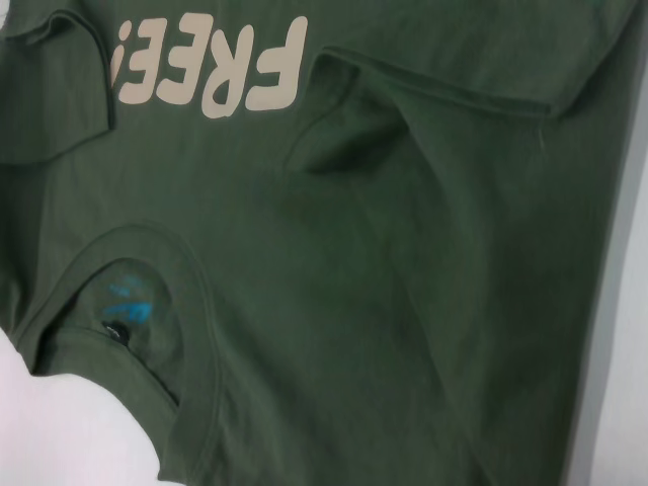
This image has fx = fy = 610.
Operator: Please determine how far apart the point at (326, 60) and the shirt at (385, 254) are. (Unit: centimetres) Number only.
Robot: 9.1
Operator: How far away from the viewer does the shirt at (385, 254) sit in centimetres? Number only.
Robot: 25.1
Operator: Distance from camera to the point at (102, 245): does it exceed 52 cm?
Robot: no
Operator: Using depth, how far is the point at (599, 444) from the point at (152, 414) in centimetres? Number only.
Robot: 22.0
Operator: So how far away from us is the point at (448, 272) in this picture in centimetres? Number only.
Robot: 23.0
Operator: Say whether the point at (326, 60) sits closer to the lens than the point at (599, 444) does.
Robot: no
